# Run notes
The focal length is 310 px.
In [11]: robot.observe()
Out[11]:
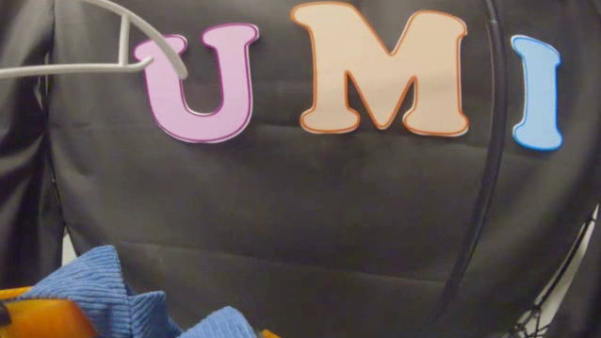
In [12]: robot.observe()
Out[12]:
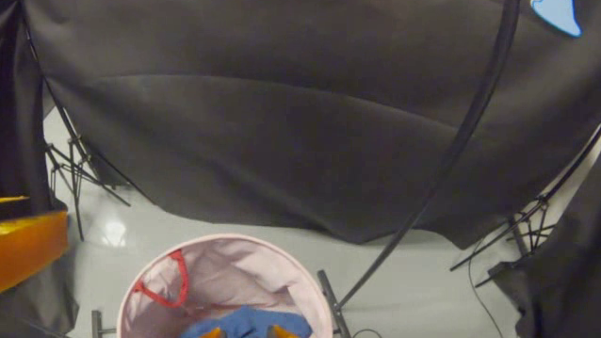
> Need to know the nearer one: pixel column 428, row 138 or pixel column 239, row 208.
Pixel column 428, row 138 is closer.
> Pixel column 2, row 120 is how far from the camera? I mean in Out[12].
Approximately 44.1 cm.
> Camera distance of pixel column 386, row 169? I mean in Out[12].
It's roughly 79.5 cm from the lens.
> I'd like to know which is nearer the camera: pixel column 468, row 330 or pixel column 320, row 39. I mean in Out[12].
Pixel column 320, row 39 sits closer.
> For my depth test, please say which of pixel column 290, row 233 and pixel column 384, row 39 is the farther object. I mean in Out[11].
I'd go with pixel column 290, row 233.
